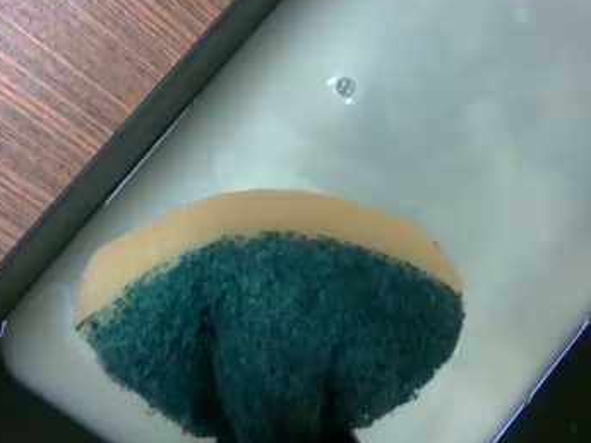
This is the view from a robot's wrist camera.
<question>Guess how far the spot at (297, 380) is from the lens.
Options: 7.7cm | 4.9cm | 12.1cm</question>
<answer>7.7cm</answer>
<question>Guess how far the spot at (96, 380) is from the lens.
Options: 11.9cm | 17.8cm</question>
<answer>17.8cm</answer>
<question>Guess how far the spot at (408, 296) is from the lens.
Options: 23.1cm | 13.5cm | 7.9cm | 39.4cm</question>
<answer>7.9cm</answer>
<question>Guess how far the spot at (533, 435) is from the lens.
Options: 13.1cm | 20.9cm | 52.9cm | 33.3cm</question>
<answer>20.9cm</answer>
